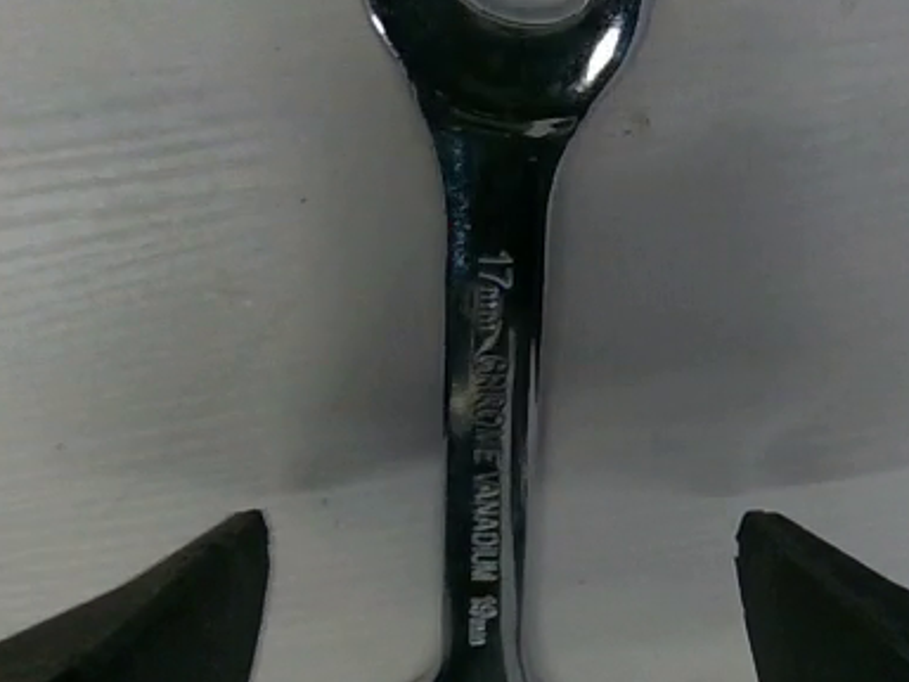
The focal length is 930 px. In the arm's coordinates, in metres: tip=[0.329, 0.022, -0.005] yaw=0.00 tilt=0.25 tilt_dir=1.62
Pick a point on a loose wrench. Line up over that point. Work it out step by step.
Loose wrench: at (479, 406)
Going straight down, the gripper lands at: (499, 504)
Error right in the image ≈ -0.003 m
Error up in the image ≈ 0.020 m
Image right, in the arm's axes = (cos(yaw), sin(yaw)) = (cos(0.00), sin(0.00)) = (1.000, 0.000)
Image up, in the arm's axes = (-sin(yaw), cos(yaw)) = (0.000, 1.000)
Move = error right · image right + error up · image up = -0.003 · (1.000, 0.000) + 0.020 · (0.000, 1.000) = (-0.003, 0.020) m
New position = tip + move = (0.329, 0.022) + (-0.003, 0.020) = (0.326, 0.042) m
Length of the move = √((-0.003)² + 0.020²) = 0.02022 m
Already lined up (within 0.02 m)? 0.02022 ≥ 0.02, so no
